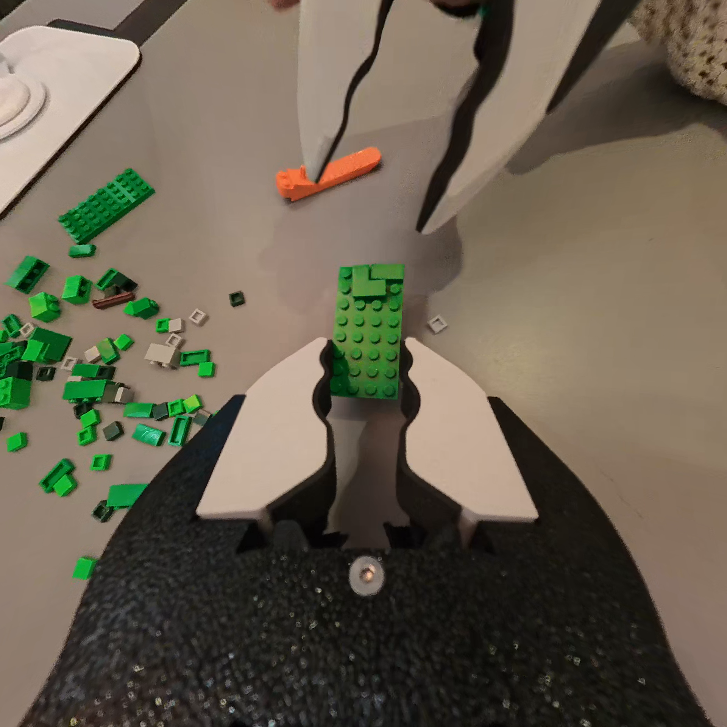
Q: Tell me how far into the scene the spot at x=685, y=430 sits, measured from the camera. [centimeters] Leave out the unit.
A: 14.2
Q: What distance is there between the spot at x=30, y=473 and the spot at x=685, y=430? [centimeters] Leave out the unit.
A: 33.3
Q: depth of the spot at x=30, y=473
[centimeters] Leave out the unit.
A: 16.5
